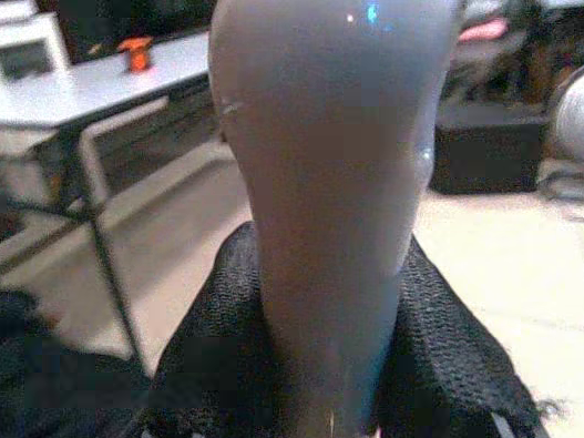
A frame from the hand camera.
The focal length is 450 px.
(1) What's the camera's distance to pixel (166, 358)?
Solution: 6.7 cm.
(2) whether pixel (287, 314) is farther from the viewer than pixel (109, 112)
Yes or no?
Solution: No.
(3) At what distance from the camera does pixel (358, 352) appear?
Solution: 6.3 cm.
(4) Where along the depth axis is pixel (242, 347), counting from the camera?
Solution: 6.2 cm.
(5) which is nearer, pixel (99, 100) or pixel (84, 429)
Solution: Pixel (84, 429).
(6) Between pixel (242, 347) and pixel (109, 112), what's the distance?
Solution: 88.6 cm.
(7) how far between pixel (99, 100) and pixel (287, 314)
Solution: 95.0 cm.
